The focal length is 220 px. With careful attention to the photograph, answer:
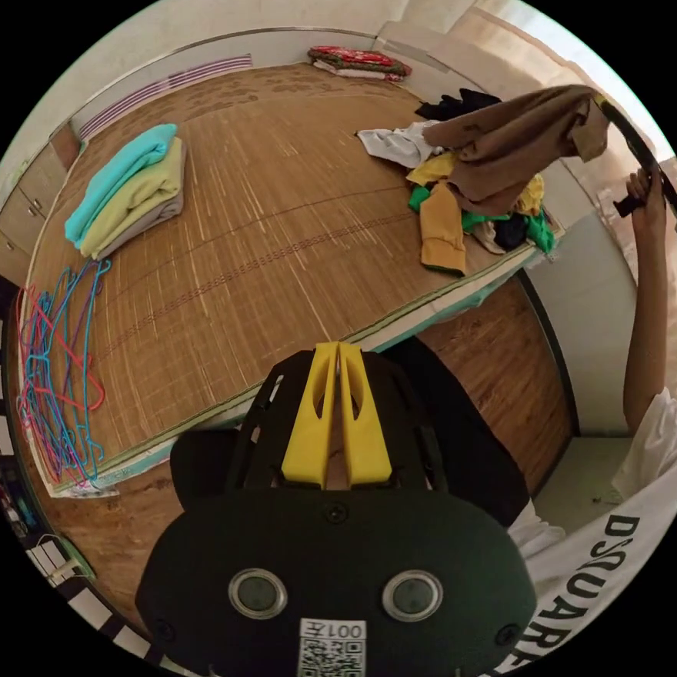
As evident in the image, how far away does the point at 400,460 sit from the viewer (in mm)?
63

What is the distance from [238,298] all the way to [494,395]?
125.1 cm

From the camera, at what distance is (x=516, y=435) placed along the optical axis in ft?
3.102

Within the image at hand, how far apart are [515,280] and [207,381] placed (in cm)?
177.3

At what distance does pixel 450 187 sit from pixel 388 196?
5.48 inches

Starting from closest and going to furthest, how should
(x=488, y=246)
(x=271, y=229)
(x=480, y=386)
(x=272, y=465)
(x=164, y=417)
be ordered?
(x=272, y=465) < (x=164, y=417) < (x=271, y=229) < (x=488, y=246) < (x=480, y=386)

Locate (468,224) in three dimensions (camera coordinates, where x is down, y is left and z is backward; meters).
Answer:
(-0.255, -0.286, -0.390)

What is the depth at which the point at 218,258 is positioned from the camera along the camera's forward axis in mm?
313

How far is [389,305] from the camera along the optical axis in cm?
33.8

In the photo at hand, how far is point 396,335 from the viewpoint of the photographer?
1.067 feet

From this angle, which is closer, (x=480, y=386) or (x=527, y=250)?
(x=527, y=250)

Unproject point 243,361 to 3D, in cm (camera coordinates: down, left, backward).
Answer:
(3.0, 13.1, -28.1)

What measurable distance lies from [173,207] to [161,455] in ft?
1.455

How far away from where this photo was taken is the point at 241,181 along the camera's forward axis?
0.366 meters

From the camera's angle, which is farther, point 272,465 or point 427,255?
point 427,255

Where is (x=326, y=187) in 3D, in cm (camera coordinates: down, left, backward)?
(-31.9, 2.6, -39.4)

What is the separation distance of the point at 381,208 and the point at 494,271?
313 mm

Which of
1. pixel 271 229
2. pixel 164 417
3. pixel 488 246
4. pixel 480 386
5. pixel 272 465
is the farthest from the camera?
pixel 480 386

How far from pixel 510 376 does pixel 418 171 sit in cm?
119.7

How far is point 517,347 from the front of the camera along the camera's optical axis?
1.073 meters

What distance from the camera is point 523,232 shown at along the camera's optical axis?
459 mm

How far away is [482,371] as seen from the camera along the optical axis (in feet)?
3.219

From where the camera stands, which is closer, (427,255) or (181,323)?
(181,323)
